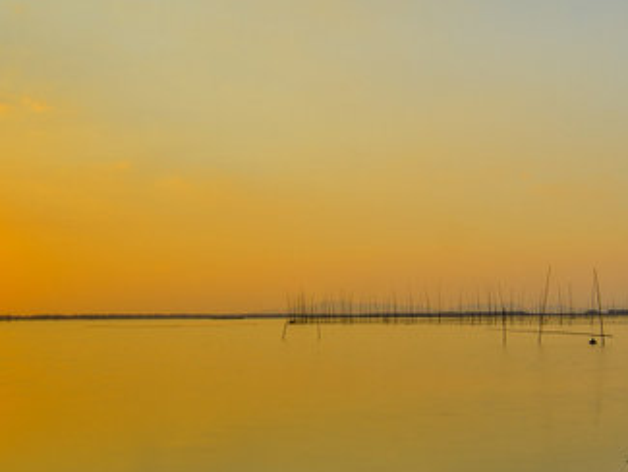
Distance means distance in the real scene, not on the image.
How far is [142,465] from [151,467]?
246 mm

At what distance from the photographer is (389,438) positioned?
1295cm

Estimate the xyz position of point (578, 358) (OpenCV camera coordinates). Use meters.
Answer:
(10.84, 5.05, 30.70)

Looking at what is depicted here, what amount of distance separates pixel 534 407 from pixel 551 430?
324 cm

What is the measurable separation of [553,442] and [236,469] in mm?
4915

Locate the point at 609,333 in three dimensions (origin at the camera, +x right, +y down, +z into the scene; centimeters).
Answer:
(2198, 731, 5563)

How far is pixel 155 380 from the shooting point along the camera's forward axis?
24.7 metres

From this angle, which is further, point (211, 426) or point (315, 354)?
point (315, 354)

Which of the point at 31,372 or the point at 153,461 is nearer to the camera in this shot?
the point at 153,461

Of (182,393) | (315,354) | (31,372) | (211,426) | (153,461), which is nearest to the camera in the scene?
(153,461)

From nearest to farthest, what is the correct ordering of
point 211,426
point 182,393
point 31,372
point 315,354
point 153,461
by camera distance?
1. point 153,461
2. point 211,426
3. point 182,393
4. point 31,372
5. point 315,354

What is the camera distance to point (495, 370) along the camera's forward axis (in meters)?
26.3

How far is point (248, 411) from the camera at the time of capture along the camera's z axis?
54.9 ft

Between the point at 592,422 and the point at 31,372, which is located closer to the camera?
the point at 592,422

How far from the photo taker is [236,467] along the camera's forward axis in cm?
1088

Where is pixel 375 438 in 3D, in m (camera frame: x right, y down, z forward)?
(1.07, 3.42, 12.96)

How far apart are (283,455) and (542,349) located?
1177 inches

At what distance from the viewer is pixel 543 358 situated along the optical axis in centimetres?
3149

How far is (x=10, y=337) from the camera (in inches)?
2911

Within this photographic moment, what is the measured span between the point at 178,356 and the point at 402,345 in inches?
574

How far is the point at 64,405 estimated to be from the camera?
18.7 metres

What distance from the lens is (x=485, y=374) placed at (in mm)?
24792

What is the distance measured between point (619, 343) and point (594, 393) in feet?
86.2
